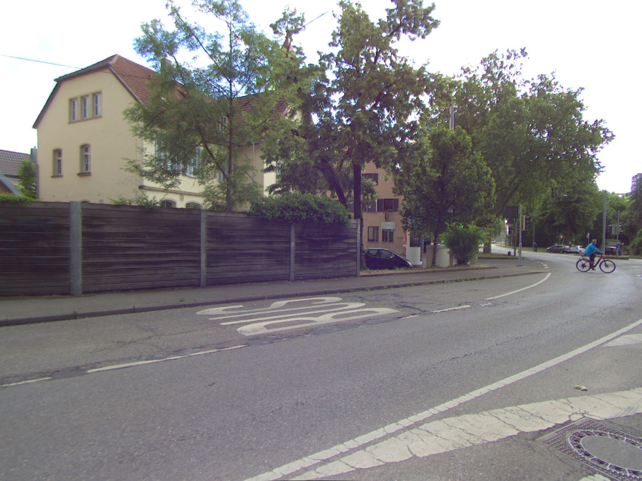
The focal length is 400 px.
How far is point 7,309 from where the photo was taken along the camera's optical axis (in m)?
7.00

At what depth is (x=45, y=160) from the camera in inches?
1000

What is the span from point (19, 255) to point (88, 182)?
16.9m

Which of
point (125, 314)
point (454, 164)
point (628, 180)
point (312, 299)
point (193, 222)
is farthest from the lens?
point (628, 180)

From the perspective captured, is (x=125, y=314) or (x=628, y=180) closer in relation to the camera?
(x=125, y=314)

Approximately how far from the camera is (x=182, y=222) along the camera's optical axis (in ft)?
34.5

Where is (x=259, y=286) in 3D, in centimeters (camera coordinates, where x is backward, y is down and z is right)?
(-1069, 121, -166)

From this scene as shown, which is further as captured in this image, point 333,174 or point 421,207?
point 421,207

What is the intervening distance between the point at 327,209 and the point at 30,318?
884cm

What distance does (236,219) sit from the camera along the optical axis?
11.5 m

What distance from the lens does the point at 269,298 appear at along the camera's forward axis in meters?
9.57

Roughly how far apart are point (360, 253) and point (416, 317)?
9403mm

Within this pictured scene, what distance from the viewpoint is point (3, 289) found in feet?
27.8

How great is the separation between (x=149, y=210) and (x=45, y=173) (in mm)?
20797

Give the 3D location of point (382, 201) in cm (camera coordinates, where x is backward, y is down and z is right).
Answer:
(-4390, -415, 682)

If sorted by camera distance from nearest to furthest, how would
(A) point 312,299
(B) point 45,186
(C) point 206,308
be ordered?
(C) point 206,308, (A) point 312,299, (B) point 45,186

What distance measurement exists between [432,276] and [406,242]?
13410 millimetres

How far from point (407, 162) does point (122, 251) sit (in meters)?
12.4

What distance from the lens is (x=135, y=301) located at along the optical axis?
8.07 meters

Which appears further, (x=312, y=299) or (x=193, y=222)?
(x=193, y=222)

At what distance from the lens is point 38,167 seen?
1014 inches

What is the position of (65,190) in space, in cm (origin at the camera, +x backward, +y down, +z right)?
(-2446, -298, -1594)

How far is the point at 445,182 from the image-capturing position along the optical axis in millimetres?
21056
